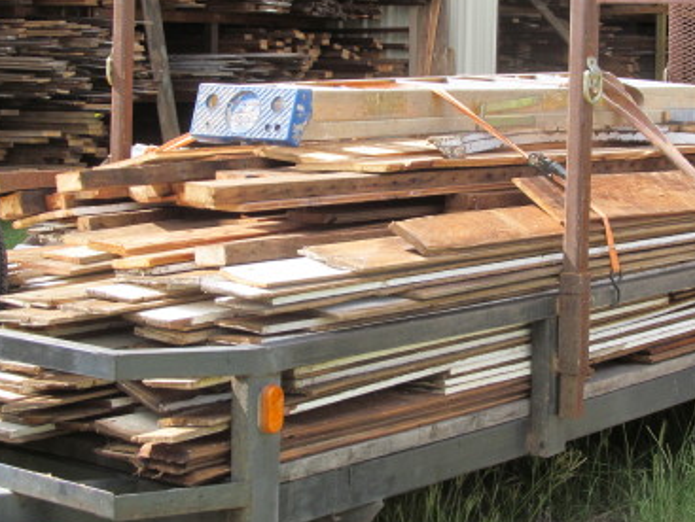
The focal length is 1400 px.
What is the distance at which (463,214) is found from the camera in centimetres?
448

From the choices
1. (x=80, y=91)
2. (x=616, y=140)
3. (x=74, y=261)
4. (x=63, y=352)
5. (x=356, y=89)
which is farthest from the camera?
(x=80, y=91)

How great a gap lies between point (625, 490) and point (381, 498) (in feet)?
6.47

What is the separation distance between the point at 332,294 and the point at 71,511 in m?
0.89

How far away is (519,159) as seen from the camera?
5076 mm

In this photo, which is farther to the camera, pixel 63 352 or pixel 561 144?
pixel 561 144

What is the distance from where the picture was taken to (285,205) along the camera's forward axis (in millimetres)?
4359

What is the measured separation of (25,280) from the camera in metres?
4.51

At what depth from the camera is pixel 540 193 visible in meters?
4.80

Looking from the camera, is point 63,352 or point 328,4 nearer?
point 63,352

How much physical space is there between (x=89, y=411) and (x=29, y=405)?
0.16 m

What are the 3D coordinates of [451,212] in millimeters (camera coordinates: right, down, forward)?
(358, -166, 4793)

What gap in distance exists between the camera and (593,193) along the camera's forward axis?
4.98 m

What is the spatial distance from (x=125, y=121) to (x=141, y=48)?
27.0 ft

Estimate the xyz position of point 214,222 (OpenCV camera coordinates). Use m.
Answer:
(-0.44, -0.13, 4.68)

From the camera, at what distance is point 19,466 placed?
13.5 ft

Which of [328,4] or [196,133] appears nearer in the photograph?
[196,133]

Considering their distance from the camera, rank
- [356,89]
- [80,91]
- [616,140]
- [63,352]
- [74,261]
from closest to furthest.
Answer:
1. [63,352]
2. [74,261]
3. [356,89]
4. [616,140]
5. [80,91]

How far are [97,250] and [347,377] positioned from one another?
95 cm

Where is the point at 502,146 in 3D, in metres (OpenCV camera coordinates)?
(0.58, -0.43, 5.22)

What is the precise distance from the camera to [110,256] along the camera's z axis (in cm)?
435

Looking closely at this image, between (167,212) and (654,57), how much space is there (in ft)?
48.7

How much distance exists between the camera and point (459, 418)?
14.1ft
